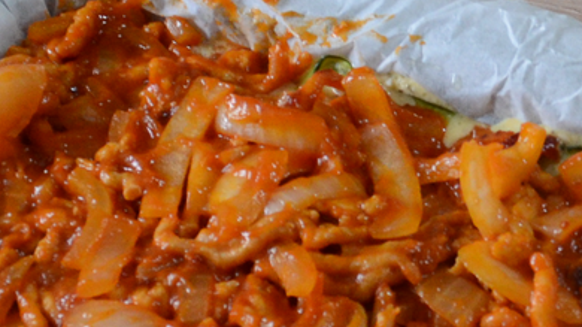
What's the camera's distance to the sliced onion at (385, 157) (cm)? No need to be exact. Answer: 38
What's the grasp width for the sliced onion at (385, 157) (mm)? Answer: 12
